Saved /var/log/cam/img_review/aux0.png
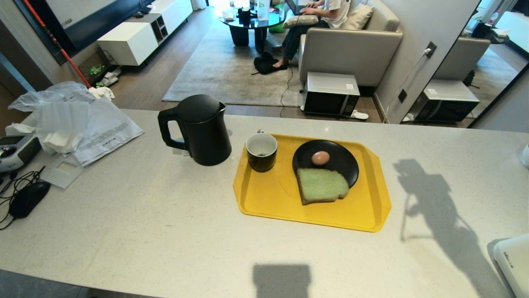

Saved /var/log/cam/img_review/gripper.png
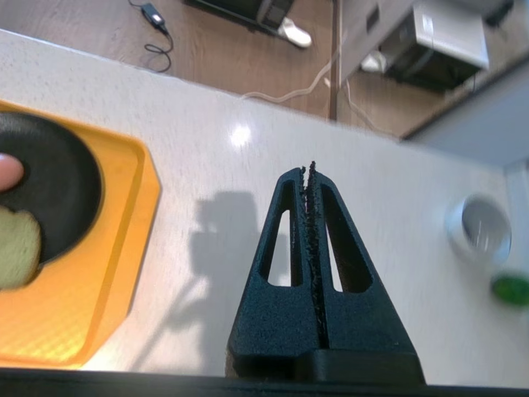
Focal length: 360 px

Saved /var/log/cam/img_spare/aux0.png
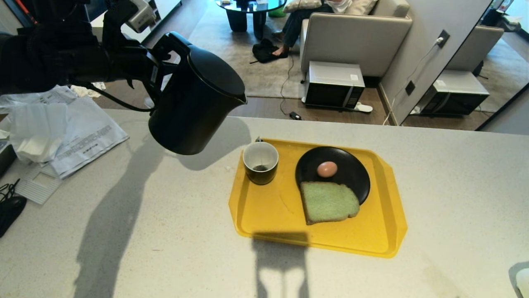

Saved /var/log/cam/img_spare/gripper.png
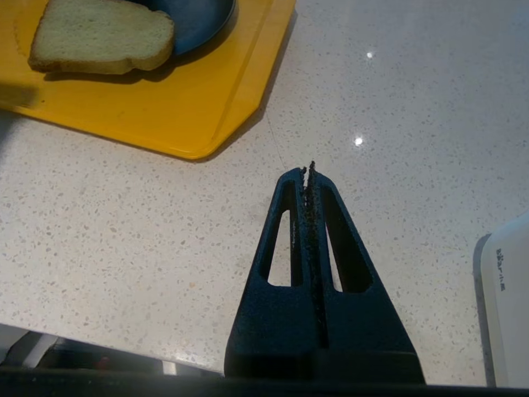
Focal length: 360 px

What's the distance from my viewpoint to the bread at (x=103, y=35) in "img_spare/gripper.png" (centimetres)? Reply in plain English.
The distance between the camera and the bread at (x=103, y=35) in "img_spare/gripper.png" comes out to 34.9 cm.
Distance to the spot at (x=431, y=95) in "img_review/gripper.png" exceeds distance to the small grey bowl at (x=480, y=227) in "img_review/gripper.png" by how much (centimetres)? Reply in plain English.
Subtracting the depth of the small grey bowl at (x=480, y=227) in "img_review/gripper.png" from that of the spot at (x=431, y=95) in "img_review/gripper.png" gives 125.7 cm.
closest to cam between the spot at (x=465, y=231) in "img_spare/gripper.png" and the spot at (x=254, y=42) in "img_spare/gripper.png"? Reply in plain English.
Out of the spot at (x=465, y=231) in "img_spare/gripper.png" and the spot at (x=254, y=42) in "img_spare/gripper.png", closest to the camera is the spot at (x=465, y=231) in "img_spare/gripper.png".
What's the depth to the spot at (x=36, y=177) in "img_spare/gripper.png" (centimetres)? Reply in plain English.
Measured from the camera, the spot at (x=36, y=177) in "img_spare/gripper.png" is 31.9 cm away.
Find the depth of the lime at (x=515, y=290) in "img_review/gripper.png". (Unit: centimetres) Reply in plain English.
The range from the camera to the lime at (x=515, y=290) in "img_review/gripper.png" is 59.7 cm.
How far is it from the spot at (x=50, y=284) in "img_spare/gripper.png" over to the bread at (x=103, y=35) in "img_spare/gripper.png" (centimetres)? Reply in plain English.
Measured in 3D, the distance from the spot at (x=50, y=284) in "img_spare/gripper.png" to the bread at (x=103, y=35) in "img_spare/gripper.png" is 23.9 cm.
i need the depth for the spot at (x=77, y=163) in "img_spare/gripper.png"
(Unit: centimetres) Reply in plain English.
Along the camera's viewing axis, the spot at (x=77, y=163) in "img_spare/gripper.png" is 32.7 cm out.
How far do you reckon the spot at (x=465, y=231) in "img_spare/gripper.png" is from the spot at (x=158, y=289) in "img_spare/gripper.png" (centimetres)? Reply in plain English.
The spot at (x=465, y=231) in "img_spare/gripper.png" and the spot at (x=158, y=289) in "img_spare/gripper.png" are 27.8 cm apart.
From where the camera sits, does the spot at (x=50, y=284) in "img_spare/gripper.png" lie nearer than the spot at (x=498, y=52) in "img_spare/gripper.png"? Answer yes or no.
Yes
